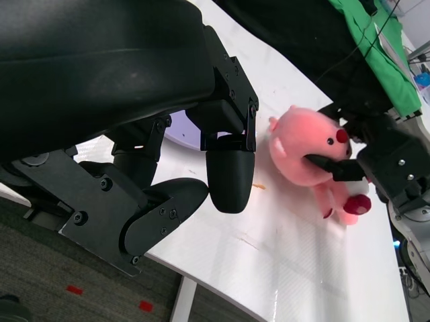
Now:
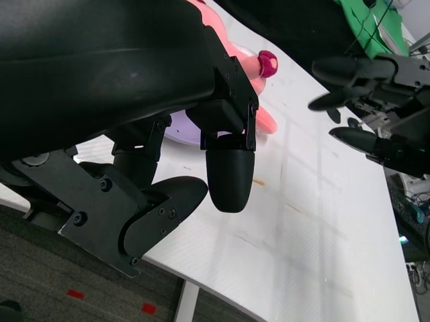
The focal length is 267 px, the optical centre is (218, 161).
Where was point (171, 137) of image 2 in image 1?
[178, 141]
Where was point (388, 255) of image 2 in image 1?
[381, 259]
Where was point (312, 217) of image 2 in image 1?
[310, 220]
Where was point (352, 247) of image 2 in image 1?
[347, 251]
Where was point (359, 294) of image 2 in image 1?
[353, 296]
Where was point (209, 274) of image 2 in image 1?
[212, 274]
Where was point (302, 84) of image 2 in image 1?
[303, 90]
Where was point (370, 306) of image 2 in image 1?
[363, 308]
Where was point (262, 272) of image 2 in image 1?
[261, 272]
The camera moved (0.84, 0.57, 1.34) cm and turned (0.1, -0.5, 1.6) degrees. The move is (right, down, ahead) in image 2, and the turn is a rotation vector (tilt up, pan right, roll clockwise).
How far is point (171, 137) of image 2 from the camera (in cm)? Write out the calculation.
In image 1: (178, 141)
Lens distortion: small
With the camera's turn undone = (178, 141) rotated by (-0.1, 0.5, -1.6) degrees = (180, 143)
Parallax in x = 180 − 171 = 9 px, too small to triangulate
Depth ≈ 31.3 cm
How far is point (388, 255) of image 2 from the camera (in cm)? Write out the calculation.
In image 1: (381, 259)
Lens distortion: small
With the camera's turn undone = (381, 259) rotated by (-0.1, 0.5, -1.6) degrees = (387, 255)
Parallax in x = 387 − 388 = -1 px, too small to triangulate
Depth ≈ 51.1 cm
